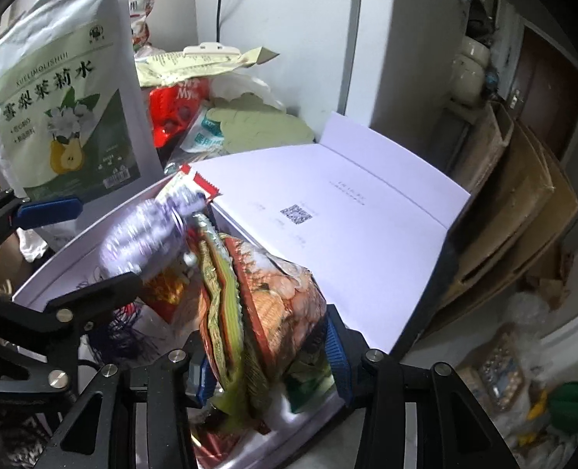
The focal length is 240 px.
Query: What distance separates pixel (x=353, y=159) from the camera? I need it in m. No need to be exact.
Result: around 0.31 m
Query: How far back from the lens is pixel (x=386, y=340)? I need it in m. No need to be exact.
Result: around 0.12 m
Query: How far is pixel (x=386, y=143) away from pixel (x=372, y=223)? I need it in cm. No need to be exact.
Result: around 14 cm
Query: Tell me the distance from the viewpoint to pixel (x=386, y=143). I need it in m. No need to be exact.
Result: around 0.27 m
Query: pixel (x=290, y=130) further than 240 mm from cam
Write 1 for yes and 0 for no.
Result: 1
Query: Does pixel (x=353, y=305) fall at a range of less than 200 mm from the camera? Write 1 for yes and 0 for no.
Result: 1
